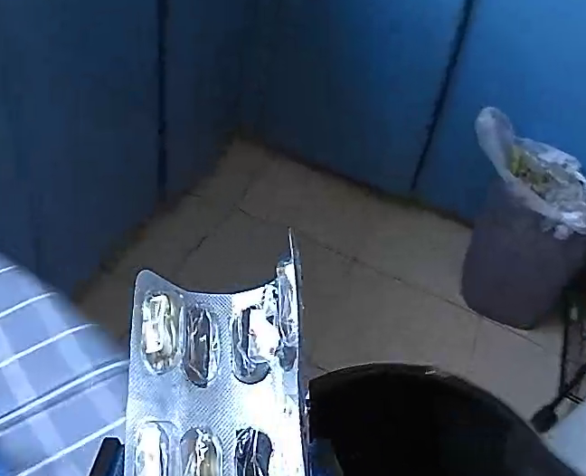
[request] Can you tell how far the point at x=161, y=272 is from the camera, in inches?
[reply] 42.5 in.
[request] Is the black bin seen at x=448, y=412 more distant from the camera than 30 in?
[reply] No.
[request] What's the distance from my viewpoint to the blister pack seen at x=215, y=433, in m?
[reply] 0.108 m.
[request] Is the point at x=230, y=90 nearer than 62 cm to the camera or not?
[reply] No.
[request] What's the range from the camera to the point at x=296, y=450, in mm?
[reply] 102 mm.
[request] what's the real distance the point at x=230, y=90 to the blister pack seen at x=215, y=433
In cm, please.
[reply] 124.4 cm.
